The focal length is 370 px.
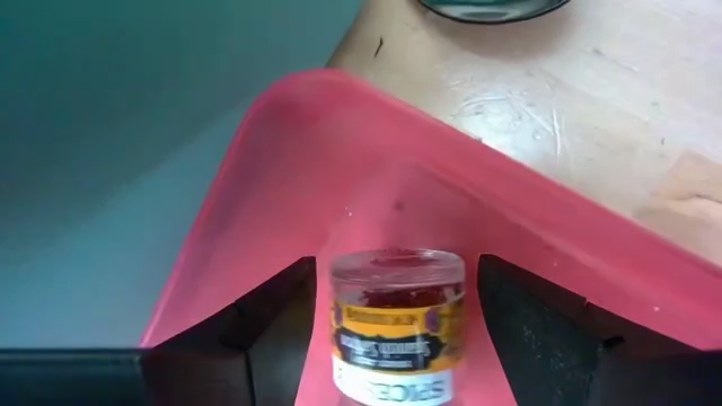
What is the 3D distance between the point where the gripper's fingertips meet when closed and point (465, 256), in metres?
0.028

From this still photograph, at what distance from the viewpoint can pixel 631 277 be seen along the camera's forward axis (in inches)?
4.31

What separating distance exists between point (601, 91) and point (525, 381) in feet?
0.288

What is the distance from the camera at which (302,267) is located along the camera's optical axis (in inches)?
3.76

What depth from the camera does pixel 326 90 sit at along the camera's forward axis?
0.440 ft

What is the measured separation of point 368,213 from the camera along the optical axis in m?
0.133

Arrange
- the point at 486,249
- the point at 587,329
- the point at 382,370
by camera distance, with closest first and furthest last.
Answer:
the point at 587,329
the point at 382,370
the point at 486,249

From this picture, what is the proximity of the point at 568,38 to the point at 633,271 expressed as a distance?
0.242ft

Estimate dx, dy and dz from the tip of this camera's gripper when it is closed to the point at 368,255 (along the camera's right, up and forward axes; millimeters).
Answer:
(-9, 4, 2)

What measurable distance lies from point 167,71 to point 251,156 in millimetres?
57

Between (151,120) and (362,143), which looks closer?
(362,143)

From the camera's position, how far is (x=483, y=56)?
0.394 feet

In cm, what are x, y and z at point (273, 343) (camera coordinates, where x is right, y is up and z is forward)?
(-1.7, -2.6, 7.0)

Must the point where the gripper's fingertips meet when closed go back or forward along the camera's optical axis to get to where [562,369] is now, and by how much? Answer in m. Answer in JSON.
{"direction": "back", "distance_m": 0.042}

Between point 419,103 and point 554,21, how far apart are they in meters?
0.048

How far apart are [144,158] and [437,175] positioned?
13.1 cm

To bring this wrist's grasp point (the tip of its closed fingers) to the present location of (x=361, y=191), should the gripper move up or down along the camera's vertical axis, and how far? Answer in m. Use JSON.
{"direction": "up", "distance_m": 0.025}

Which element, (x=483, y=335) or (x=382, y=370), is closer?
(x=382, y=370)

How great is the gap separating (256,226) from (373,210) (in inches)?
1.96

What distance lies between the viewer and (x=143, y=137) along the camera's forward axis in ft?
0.538

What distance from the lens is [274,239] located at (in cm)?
14.6

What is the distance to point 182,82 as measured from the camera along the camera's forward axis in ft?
0.513

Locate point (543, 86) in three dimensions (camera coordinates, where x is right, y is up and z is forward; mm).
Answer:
(57, 38, 115)

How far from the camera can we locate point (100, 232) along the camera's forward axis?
0.174m

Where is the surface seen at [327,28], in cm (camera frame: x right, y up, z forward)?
(-1.3, 6.6, 13.5)

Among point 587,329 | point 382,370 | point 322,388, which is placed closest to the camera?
point 587,329

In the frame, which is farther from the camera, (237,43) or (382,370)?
(237,43)
